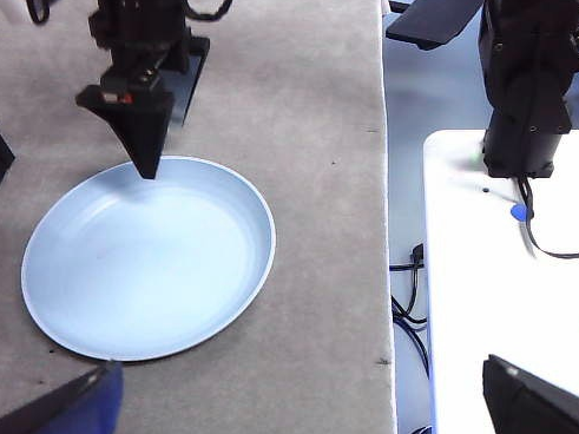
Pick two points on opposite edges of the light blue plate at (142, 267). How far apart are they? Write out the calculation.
Physical span ≈ 20.1 cm
Opposite edges: (22, 279), (275, 238)
Span in the image = √((275 − 22)² + (279 − 238)²) = 256 px
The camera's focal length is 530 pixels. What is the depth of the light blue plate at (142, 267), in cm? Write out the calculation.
Distance = focal length × physical span ÷ span in the image = 530 × 20.1 ÷ 256 = 41.6 cm
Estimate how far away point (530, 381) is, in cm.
11.4
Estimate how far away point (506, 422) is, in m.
0.12
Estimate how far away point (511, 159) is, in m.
0.47
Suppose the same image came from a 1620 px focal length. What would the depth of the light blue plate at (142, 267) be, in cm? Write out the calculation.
Distance = focal length × physical span ÷ span in the image = 1620 × 20.1 ÷ 256 = 127.2 cm
